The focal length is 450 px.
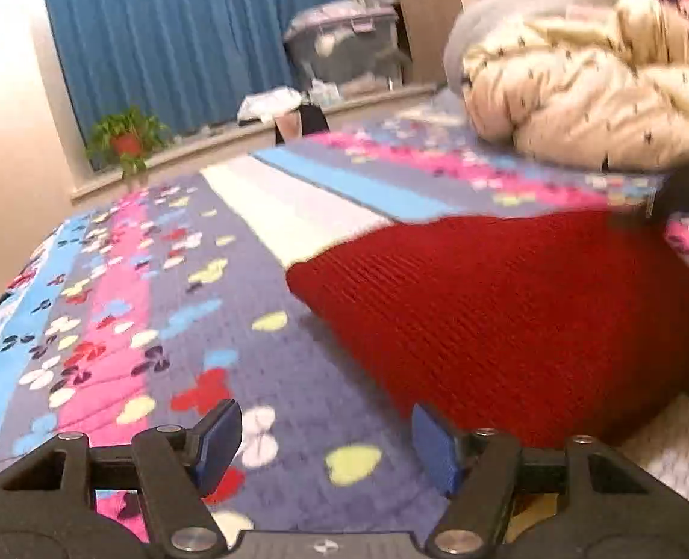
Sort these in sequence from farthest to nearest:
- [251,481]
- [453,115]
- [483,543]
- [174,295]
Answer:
[453,115] → [174,295] → [251,481] → [483,543]

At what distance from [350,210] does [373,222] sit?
8.9cm

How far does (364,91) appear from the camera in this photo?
2.288m

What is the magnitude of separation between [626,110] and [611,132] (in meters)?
0.061

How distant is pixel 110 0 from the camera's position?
79.60 inches

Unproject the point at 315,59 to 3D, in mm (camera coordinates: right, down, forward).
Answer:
(-149, -1214, 2255)

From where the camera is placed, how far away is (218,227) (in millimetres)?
890

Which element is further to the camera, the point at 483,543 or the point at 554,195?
the point at 554,195

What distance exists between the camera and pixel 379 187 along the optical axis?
91.7cm

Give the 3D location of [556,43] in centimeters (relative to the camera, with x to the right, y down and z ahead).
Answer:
(47.0, -52.6, 81.3)

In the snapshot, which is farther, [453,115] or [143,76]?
[143,76]

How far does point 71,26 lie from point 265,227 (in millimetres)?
2354

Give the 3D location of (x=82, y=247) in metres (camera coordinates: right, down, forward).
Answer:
(-0.687, -0.091, 1.034)

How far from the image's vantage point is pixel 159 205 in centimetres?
121.5

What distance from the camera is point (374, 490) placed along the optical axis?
27.5 cm

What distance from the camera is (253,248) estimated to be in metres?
0.735

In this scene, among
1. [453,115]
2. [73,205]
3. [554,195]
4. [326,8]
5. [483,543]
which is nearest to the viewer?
[483,543]

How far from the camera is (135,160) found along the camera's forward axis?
1.890 meters

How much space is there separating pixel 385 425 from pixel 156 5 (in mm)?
2778

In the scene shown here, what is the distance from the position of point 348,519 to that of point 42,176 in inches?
83.39

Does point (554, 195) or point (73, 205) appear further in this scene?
point (73, 205)

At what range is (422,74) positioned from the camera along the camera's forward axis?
2342 millimetres

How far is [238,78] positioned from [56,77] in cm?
110.2
